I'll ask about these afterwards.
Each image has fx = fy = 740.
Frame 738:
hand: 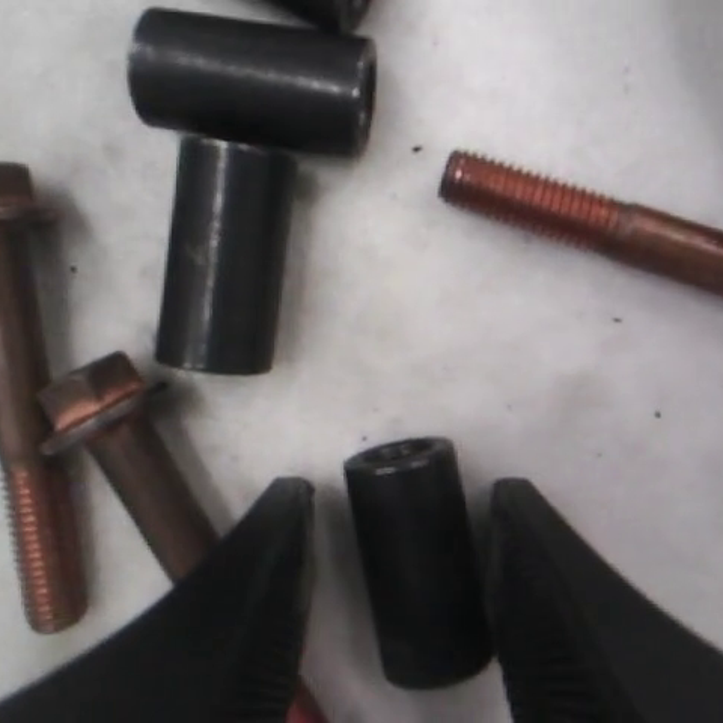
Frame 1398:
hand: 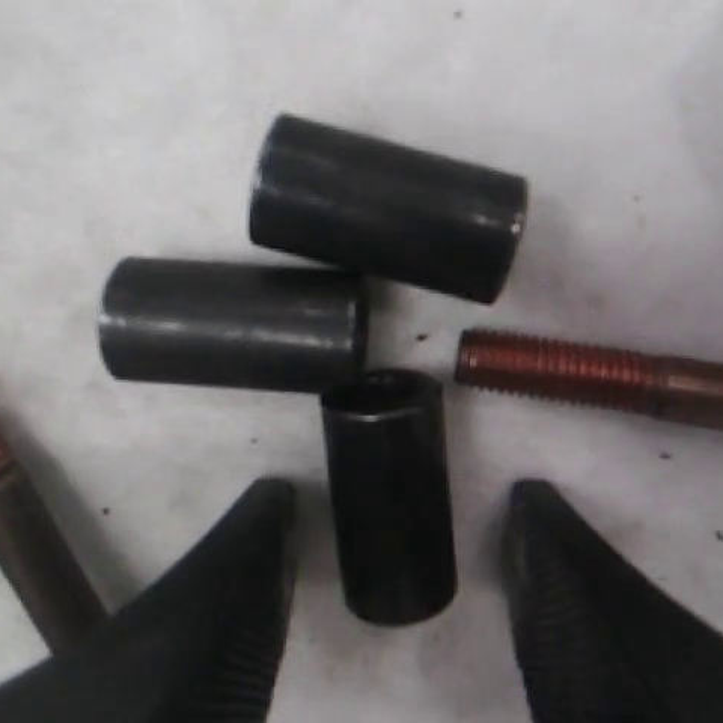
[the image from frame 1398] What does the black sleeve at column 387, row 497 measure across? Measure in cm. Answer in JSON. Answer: {"value_cm": 1.7}
